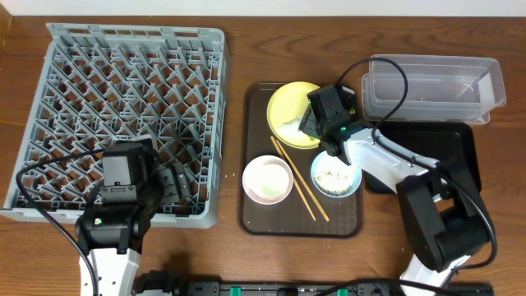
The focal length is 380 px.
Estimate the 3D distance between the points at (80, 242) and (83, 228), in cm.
1.8
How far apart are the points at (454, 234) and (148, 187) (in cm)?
45.5
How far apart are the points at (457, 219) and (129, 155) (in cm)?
45.5
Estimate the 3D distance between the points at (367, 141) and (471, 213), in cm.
19.3
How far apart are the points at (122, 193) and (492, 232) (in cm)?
50.1
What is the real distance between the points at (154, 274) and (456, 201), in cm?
53.9
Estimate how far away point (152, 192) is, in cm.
61.3
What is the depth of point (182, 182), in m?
0.686
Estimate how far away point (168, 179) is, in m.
0.664
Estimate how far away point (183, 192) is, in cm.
69.0
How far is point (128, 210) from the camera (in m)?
0.502
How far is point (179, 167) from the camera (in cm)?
68.7
